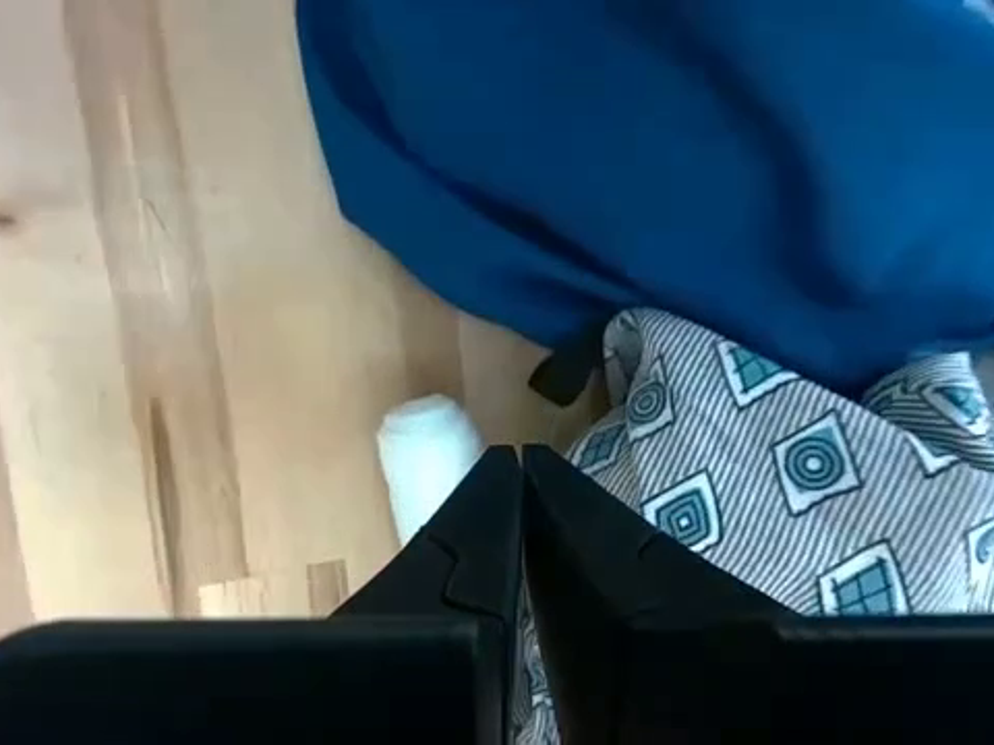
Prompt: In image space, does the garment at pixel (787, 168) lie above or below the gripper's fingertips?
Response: Above.

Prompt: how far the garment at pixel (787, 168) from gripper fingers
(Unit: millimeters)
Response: Around 106mm.

